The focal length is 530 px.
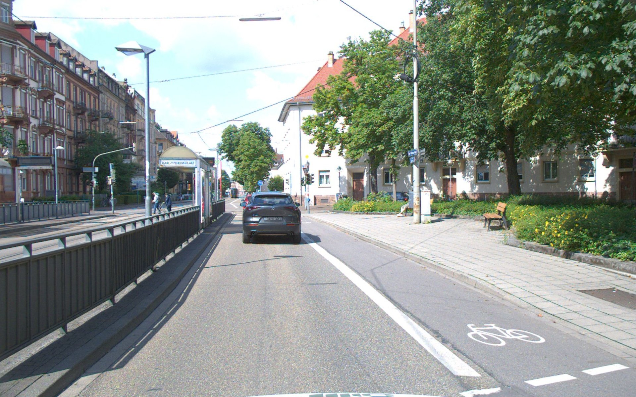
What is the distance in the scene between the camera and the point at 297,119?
55521 mm

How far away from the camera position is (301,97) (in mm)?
56179

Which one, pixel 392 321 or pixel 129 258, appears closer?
pixel 392 321

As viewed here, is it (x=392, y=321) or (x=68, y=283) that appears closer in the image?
(x=68, y=283)

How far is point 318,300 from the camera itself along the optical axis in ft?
25.6

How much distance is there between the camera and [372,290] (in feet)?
28.0

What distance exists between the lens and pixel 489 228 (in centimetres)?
1740

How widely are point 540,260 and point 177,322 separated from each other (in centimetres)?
740

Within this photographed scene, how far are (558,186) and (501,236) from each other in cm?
3104

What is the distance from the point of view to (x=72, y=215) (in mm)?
35100

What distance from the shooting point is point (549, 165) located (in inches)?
1717

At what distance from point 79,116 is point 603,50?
70.9 m

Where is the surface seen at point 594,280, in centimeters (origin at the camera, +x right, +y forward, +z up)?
(442, 870, -132)

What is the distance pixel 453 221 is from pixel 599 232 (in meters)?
11.5

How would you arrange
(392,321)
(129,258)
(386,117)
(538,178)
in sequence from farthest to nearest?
1. (538,178)
2. (386,117)
3. (129,258)
4. (392,321)

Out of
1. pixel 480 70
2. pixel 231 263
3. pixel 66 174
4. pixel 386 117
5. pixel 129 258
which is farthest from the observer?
pixel 66 174

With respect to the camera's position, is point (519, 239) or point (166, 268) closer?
point (166, 268)

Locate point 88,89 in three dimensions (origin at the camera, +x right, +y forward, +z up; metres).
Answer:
(-32.27, 73.63, 13.94)

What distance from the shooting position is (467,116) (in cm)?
2341

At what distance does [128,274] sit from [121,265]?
18.1 inches

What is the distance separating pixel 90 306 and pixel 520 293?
595 centimetres

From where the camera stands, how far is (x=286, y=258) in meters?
12.6

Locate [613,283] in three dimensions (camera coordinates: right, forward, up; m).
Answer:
(4.61, 8.47, -1.34)
